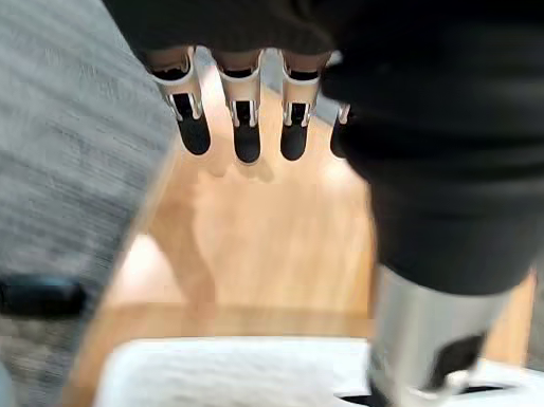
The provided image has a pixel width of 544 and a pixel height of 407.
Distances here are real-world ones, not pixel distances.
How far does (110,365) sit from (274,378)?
7.9cm

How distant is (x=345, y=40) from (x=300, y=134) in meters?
0.110

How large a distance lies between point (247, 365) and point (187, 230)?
7.9cm

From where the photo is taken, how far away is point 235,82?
14.9 cm

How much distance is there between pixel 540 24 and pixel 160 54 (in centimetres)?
8.9

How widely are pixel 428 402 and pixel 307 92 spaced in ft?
0.386

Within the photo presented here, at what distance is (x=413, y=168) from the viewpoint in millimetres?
58

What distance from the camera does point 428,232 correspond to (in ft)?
0.210

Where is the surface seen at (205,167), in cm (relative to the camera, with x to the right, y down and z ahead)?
(-3.9, -2.1, 19.9)

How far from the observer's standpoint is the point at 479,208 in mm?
56

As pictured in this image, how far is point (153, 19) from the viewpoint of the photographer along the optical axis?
0.251ft

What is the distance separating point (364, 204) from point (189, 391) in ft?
0.585

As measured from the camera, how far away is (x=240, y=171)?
0.209 meters

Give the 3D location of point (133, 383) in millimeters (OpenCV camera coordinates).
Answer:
(-67, 88, 160)

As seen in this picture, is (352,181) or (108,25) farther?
(108,25)

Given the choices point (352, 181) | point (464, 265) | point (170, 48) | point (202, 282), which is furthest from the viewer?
point (352, 181)

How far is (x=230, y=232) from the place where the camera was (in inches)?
7.89

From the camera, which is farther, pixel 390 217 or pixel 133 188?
pixel 133 188

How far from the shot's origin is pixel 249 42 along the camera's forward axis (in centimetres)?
7.9

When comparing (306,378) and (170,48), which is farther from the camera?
(306,378)

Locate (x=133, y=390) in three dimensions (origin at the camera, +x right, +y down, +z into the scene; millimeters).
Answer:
(-66, 90, 158)

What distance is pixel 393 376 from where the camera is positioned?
9.1 centimetres

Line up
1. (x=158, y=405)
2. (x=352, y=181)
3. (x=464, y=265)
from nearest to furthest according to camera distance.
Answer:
(x=464, y=265)
(x=158, y=405)
(x=352, y=181)
